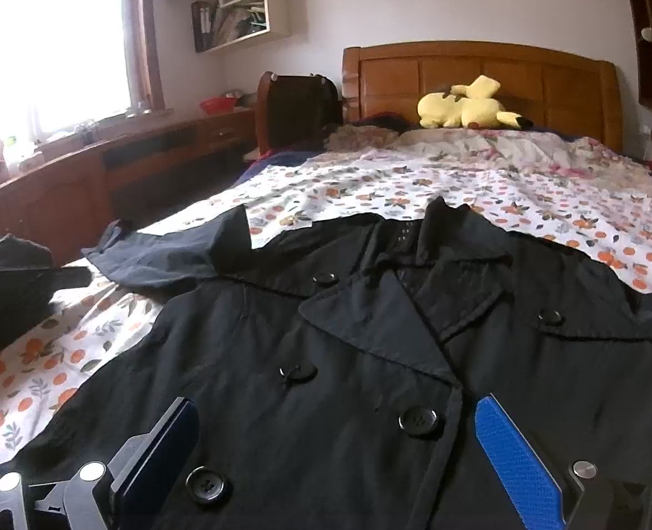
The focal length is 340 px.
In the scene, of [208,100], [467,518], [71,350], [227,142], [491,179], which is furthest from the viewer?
[208,100]

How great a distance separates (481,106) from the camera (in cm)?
127.7

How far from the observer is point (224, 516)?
0.13 m

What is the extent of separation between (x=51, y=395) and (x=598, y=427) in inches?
17.34

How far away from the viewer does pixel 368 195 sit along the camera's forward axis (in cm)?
65.7

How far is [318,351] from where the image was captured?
0.820 ft

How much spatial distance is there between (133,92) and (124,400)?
196.2cm

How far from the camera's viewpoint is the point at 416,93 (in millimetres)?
1538

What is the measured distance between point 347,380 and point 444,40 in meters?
1.82

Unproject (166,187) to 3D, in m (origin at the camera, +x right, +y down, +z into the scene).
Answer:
(-0.673, -0.342, 1.314)

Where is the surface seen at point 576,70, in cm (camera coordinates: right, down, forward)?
(120.6, -101.2, 114.6)

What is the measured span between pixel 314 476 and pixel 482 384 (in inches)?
4.85

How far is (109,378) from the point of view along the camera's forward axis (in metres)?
0.23

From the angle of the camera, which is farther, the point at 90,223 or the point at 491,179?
the point at 90,223

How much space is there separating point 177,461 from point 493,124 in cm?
156.0

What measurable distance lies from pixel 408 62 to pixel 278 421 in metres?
1.81

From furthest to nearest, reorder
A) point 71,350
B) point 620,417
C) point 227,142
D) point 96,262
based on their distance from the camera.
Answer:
point 227,142, point 96,262, point 71,350, point 620,417

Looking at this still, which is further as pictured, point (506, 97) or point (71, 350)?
point (506, 97)

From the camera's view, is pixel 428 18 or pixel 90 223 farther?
pixel 428 18

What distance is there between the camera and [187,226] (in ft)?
2.08

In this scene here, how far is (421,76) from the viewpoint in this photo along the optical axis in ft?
4.94

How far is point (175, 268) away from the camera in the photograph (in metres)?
0.37

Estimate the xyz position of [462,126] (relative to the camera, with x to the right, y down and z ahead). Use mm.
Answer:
(586, -622, 1333)
